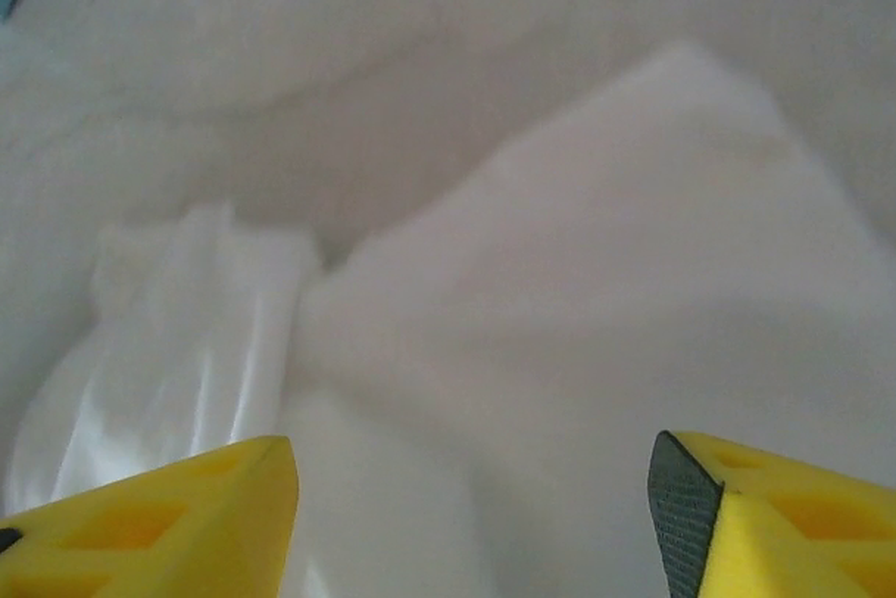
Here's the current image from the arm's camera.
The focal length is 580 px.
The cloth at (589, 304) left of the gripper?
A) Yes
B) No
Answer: B
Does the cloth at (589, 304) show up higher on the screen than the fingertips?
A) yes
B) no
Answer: A
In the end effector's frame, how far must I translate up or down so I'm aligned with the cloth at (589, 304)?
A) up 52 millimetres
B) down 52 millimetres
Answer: B
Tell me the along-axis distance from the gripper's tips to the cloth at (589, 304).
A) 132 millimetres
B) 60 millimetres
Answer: A
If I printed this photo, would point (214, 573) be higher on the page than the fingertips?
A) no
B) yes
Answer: A
